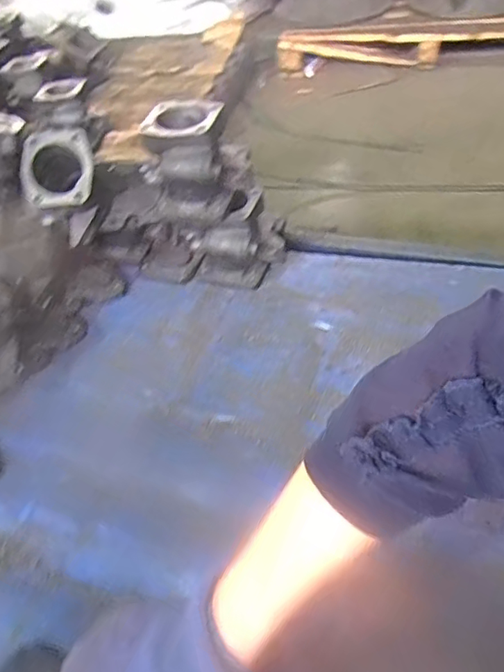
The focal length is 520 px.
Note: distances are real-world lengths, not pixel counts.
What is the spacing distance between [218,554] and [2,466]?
0.307 m

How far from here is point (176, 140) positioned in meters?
0.672

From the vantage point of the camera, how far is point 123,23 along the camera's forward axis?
1763mm

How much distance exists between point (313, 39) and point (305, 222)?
27.67 inches

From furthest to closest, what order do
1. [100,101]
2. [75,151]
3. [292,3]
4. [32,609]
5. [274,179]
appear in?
[292,3] → [100,101] → [274,179] → [75,151] → [32,609]

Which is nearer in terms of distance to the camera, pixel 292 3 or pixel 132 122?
pixel 132 122

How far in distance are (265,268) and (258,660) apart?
64.4 centimetres

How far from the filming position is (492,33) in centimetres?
150.3

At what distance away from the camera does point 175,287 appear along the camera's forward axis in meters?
0.851

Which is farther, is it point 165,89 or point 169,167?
point 165,89

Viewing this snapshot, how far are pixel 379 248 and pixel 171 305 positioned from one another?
360 millimetres

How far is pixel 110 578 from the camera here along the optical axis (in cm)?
56.1

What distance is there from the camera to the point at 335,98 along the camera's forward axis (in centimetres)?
160.6

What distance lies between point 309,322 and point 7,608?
20.32 inches

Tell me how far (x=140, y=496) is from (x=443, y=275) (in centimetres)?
54.8

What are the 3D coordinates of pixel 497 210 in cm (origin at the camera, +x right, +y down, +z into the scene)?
(54.7, -27.9, 116.6)

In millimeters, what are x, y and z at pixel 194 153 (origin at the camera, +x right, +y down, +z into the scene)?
(-75, -237, 679)

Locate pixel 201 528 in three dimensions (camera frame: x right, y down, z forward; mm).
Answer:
(-56, 214, 583)

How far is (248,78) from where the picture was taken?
1.759m

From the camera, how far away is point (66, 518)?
2.017 feet

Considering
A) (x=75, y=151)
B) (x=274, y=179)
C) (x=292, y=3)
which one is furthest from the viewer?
(x=292, y=3)

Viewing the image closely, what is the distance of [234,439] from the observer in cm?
65.3
